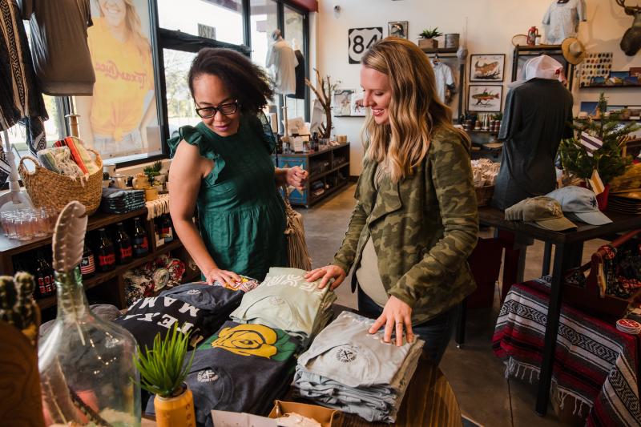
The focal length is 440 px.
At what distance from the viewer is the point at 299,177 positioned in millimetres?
1885

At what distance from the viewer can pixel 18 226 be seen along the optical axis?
7.41 feet

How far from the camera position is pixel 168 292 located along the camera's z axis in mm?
1323

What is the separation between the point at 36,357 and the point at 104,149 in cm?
372

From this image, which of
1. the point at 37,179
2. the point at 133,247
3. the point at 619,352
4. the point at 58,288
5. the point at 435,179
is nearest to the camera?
the point at 58,288

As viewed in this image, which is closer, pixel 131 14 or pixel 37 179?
pixel 37 179

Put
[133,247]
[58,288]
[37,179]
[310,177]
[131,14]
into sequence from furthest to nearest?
[310,177], [131,14], [133,247], [37,179], [58,288]

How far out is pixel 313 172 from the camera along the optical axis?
7.06 metres

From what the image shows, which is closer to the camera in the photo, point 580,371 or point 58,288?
point 58,288

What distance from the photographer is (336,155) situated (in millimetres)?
8555

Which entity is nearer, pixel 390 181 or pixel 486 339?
pixel 390 181

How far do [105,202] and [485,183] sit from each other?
93.5 inches

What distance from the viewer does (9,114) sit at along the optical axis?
7.50 ft

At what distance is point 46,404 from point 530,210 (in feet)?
6.75

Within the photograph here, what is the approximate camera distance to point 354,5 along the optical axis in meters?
8.62

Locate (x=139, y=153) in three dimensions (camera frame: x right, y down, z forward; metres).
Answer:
(-1.76, -0.58, 4.28)

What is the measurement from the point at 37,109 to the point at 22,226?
26.0 inches

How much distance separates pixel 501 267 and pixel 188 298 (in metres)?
3.85

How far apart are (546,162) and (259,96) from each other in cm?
235

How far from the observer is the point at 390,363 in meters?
0.93

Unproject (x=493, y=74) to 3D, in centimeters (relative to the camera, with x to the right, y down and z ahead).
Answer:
(319, -256, 809)

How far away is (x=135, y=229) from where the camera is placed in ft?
9.87

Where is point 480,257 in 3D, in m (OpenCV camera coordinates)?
(1.15, 0.32, 3.15)
